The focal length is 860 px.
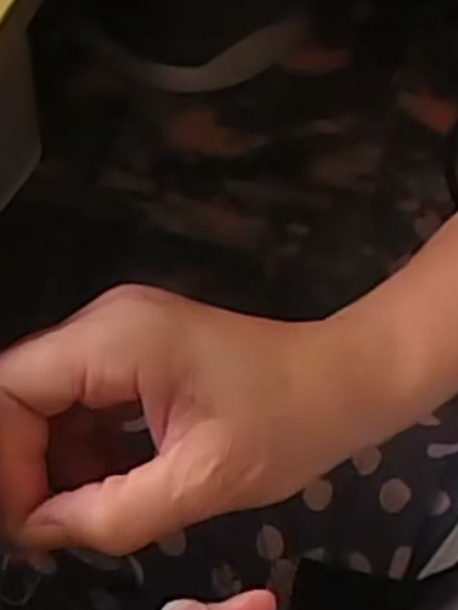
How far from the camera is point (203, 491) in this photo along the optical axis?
245 mm

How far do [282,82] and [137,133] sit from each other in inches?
11.22

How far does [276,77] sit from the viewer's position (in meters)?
1.514

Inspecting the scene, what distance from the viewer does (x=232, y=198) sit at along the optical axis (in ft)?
4.424

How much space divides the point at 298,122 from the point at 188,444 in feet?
4.138

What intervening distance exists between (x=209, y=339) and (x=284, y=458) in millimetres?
41

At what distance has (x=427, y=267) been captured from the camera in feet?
1.046

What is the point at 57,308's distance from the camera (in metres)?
1.206

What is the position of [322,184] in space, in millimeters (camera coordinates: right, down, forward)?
(145, -191, 1381)

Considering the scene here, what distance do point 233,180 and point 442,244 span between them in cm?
105.6

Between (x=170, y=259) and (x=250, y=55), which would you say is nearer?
(x=170, y=259)

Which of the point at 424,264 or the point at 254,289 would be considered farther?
the point at 254,289

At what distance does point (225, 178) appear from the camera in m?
1.368

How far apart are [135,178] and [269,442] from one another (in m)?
1.141

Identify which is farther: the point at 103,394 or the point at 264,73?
the point at 264,73

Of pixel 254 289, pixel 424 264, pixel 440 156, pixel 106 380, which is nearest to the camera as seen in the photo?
pixel 106 380

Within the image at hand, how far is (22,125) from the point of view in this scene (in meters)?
1.413

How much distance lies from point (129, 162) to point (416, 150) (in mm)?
454

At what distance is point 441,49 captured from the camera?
1561 mm

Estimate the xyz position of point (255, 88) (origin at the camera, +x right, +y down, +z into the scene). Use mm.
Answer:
(44, -370, 1485)

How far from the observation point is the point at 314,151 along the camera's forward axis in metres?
1.423

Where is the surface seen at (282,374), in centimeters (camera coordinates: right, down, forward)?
(1.5, 2.1, 25.7)

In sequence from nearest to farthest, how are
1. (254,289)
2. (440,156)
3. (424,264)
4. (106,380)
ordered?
(106,380)
(424,264)
(254,289)
(440,156)
